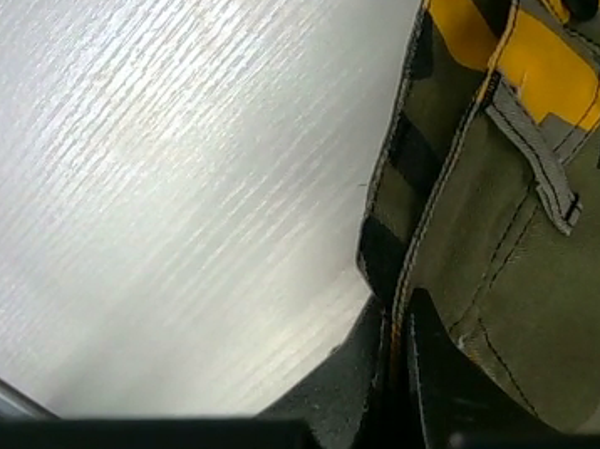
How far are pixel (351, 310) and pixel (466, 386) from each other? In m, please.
0.163
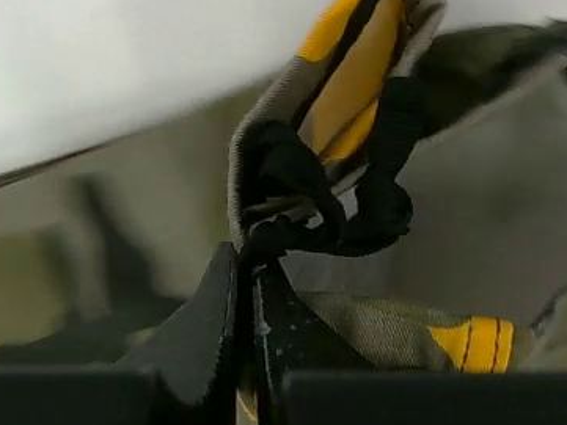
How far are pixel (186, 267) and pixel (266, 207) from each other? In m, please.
0.123
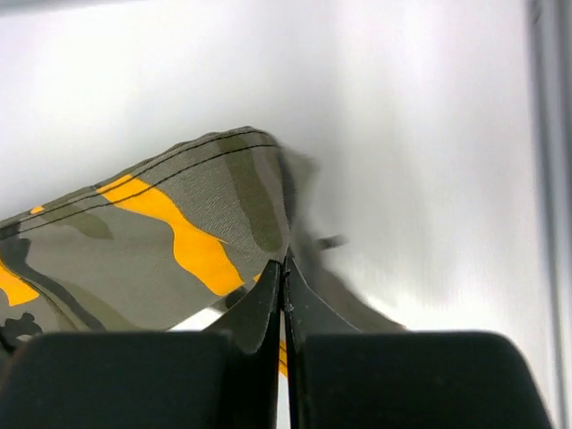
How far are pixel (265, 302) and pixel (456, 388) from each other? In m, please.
0.071
